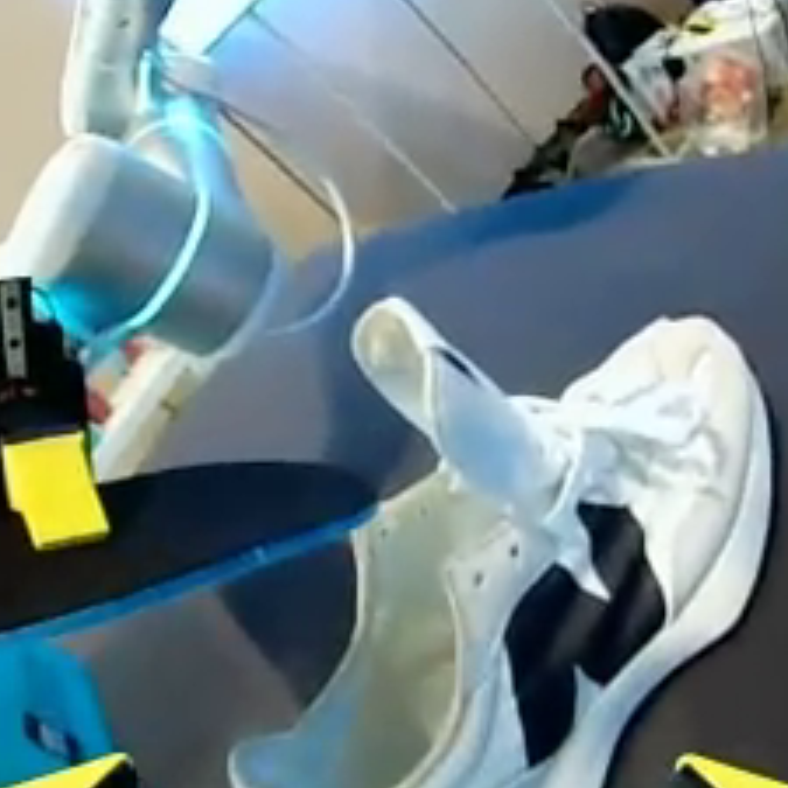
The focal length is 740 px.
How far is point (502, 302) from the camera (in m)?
0.575
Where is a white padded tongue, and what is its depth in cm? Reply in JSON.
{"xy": [478, 436], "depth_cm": 22.9}
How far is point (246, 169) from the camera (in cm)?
209.9
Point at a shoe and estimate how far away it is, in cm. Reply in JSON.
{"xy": [579, 541], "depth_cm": 26.1}
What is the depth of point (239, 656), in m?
0.535
